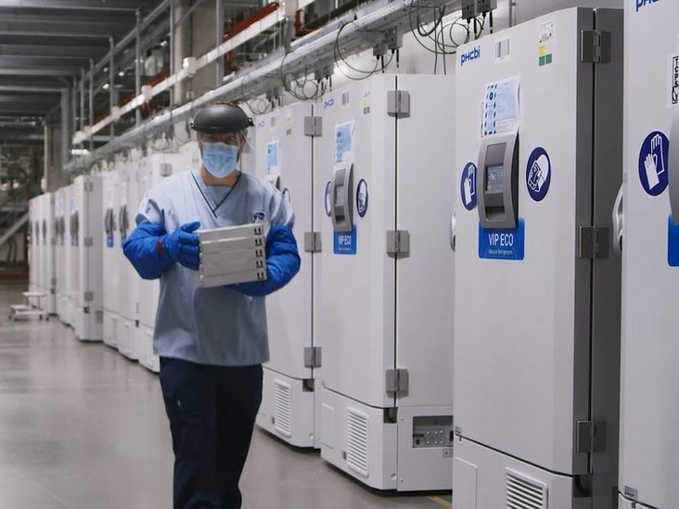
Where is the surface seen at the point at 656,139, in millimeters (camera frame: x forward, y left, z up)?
(2880, -874, 317)

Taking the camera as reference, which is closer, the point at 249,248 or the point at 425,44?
the point at 249,248

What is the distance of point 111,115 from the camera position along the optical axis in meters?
14.4

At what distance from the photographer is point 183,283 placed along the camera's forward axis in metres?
3.41

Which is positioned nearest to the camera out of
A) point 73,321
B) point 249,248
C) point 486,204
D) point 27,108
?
point 249,248

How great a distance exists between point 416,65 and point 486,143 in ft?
6.53

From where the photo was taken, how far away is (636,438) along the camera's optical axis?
297 centimetres

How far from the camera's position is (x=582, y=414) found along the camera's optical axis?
3600 millimetres

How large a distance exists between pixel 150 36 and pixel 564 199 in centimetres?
984

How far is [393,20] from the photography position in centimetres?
542

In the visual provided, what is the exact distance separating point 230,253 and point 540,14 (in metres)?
2.27

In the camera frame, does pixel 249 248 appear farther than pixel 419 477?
No

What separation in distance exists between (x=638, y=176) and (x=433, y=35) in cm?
292

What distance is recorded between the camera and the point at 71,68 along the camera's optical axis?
17.1 meters

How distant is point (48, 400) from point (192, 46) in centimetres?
469

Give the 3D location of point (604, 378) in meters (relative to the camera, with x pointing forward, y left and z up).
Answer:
(3.62, -0.92, -0.43)

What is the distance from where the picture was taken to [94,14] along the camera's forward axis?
1291 centimetres

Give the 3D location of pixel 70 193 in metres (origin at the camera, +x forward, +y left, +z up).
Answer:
(14.33, 3.66, 0.83)

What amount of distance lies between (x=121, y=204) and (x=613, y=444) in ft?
26.3

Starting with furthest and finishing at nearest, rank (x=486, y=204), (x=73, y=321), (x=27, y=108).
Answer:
(x=27, y=108)
(x=73, y=321)
(x=486, y=204)

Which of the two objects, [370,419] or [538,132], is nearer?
[538,132]

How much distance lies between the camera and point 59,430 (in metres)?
6.78

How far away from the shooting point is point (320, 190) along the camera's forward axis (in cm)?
587
